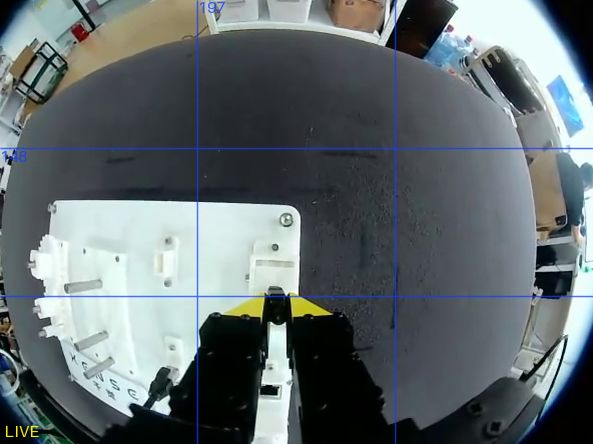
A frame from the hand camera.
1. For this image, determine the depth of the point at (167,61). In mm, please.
161 mm
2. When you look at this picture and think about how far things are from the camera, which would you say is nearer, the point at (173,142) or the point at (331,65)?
The point at (173,142)
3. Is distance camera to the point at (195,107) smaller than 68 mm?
Nope
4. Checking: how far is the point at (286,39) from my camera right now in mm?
175 mm
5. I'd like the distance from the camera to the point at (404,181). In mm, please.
165 mm
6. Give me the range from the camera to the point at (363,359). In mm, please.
145 mm
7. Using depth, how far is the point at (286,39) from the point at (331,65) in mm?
66 mm
